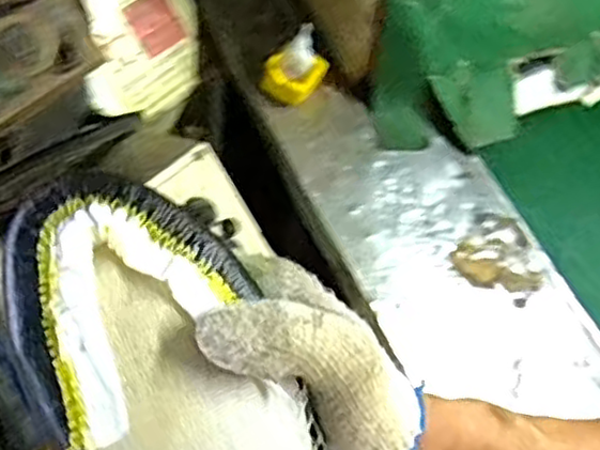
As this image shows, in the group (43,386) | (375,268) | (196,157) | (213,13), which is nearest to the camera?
(43,386)

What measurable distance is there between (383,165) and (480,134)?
0.14 meters

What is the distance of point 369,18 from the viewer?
2.732 feet

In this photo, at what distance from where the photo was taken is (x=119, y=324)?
266 mm

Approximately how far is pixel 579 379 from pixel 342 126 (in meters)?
0.41

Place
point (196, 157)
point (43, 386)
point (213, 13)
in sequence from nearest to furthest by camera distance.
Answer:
point (43, 386)
point (196, 157)
point (213, 13)

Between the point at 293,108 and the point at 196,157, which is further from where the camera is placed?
the point at 293,108

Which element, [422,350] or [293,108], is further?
[293,108]

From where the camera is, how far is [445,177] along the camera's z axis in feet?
3.08

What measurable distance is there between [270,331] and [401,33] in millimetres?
641

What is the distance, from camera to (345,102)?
0.96 m

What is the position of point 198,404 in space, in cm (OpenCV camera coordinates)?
(-3.8, 6.6, 27.2)

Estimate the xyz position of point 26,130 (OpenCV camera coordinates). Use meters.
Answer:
(-0.334, -0.115, 0.856)

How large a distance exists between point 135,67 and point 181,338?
0.77 meters

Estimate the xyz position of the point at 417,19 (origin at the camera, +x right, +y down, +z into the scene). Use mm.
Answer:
(133, -236, 825)

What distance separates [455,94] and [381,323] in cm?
30.0

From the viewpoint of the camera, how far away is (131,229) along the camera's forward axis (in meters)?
0.27

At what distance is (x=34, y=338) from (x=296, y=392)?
0.10 m

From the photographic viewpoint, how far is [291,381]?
291 millimetres

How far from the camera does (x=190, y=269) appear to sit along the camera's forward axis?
27.9 cm

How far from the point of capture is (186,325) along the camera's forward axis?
27.4cm

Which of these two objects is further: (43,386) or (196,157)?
(196,157)

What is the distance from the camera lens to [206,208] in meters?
0.80
